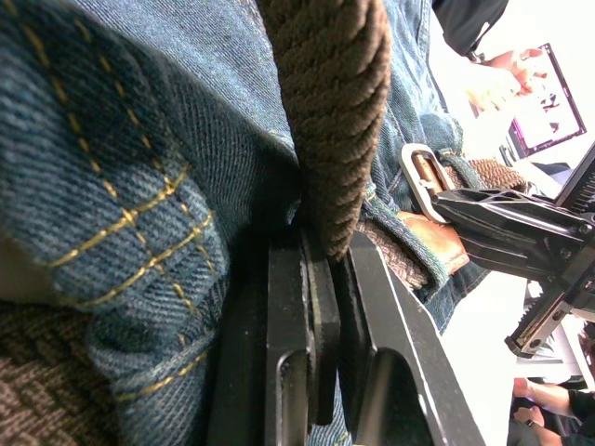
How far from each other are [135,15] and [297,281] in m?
0.086

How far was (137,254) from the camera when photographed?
5.4cm

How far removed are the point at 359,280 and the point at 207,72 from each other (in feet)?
0.274

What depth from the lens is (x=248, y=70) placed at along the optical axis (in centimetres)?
13.0

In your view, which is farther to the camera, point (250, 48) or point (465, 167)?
point (465, 167)

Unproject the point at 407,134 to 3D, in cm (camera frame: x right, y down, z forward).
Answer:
(7.2, -5.9, 23.5)

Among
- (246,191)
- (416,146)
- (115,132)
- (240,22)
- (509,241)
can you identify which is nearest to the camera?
(115,132)

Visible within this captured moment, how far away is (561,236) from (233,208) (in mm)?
157

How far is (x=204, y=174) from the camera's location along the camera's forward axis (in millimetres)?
65

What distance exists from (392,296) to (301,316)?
1.7 cm

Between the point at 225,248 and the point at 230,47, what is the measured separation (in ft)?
0.288

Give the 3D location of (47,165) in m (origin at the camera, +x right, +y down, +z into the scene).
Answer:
(-0.033, -0.008, 0.048)

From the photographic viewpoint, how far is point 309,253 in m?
0.073

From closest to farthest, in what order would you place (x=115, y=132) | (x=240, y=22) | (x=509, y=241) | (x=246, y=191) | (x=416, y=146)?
(x=115, y=132)
(x=246, y=191)
(x=240, y=22)
(x=509, y=241)
(x=416, y=146)

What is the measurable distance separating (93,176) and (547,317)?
21.4cm

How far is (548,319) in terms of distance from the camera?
0.185 m

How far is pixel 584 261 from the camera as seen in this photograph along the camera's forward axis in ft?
0.513

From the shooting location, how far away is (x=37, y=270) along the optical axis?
53 mm

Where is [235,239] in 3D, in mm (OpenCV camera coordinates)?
(-12, 3, 74)

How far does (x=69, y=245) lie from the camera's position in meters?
0.049

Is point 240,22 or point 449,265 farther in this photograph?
point 449,265

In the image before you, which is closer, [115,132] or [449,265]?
[115,132]

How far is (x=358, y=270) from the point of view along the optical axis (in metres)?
0.068
